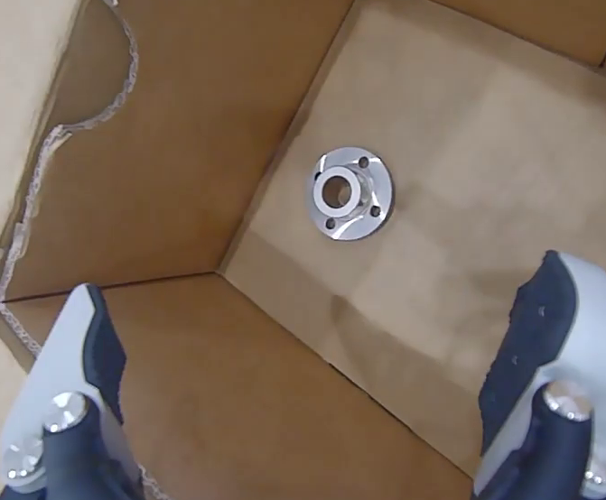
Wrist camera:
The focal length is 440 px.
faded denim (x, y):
not in view
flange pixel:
(351, 194)
